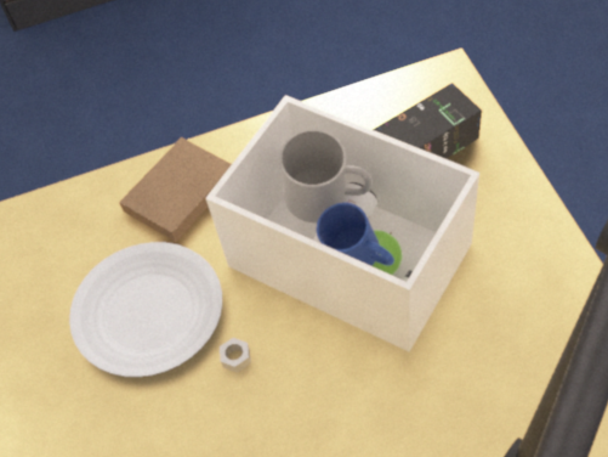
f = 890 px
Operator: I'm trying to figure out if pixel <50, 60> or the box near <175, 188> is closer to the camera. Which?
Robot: The box near <175, 188>.
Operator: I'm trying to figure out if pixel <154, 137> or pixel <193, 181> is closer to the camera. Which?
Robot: Pixel <193, 181>.
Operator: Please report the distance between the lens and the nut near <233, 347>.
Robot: 1.23m.
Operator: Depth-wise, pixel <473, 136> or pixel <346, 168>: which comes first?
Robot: Pixel <346, 168>.
